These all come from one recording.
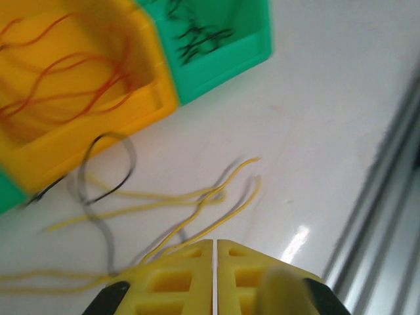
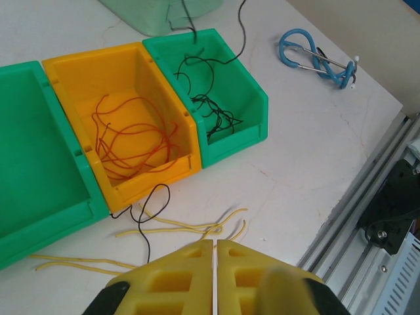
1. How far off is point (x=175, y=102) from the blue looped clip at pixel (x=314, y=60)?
0.393 meters
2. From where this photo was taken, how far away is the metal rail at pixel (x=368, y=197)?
0.439 meters
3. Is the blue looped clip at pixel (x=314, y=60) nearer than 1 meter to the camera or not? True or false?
true
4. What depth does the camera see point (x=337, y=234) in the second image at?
0.391 meters
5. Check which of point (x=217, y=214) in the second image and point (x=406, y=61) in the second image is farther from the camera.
point (x=406, y=61) in the second image
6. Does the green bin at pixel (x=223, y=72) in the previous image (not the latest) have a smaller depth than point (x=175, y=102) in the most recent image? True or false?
true
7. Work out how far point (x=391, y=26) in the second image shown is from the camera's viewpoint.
0.581 meters
